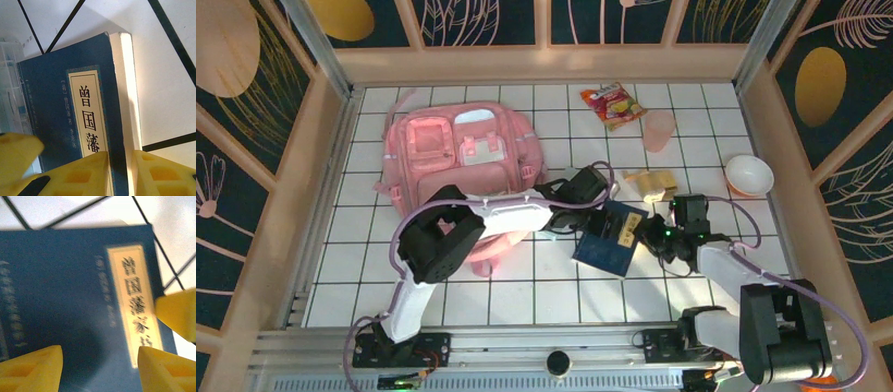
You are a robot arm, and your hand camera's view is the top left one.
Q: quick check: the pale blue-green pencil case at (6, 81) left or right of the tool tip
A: left
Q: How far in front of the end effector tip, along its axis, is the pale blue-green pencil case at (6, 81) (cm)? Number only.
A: 8.9
